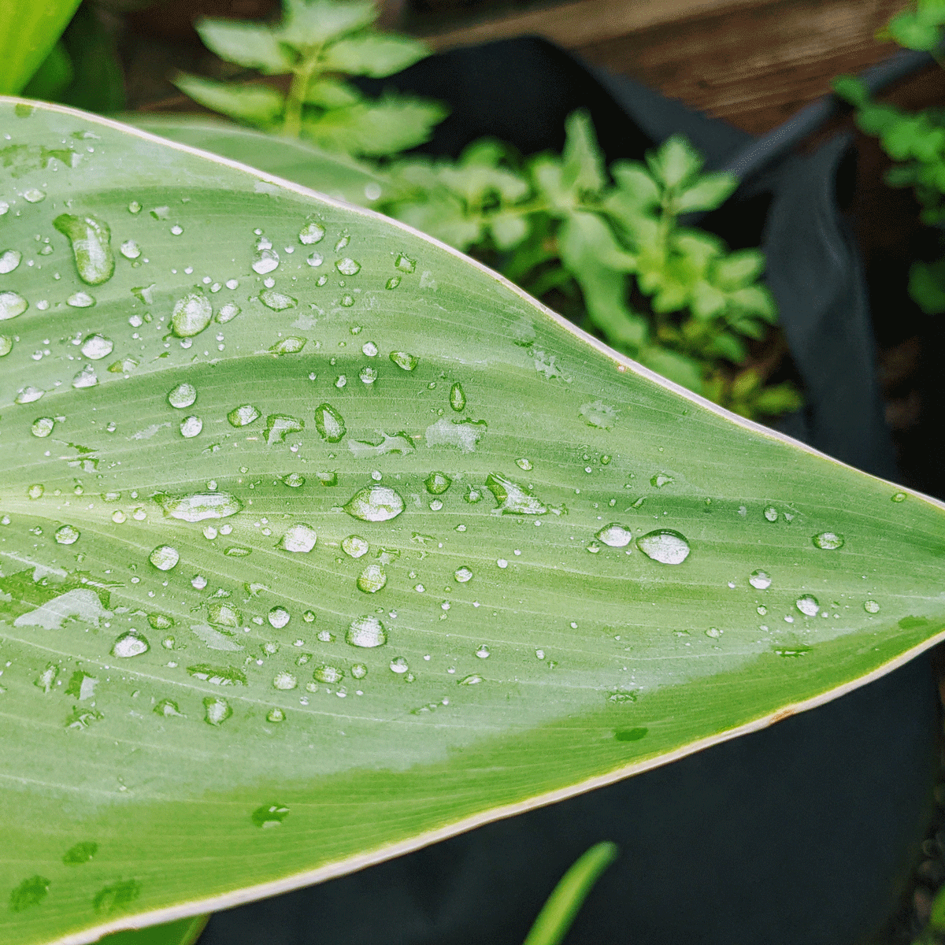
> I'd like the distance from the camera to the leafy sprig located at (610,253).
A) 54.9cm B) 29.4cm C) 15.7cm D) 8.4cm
B
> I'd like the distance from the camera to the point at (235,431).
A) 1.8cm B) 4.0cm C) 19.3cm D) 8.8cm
C
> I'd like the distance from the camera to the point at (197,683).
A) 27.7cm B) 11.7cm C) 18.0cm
C
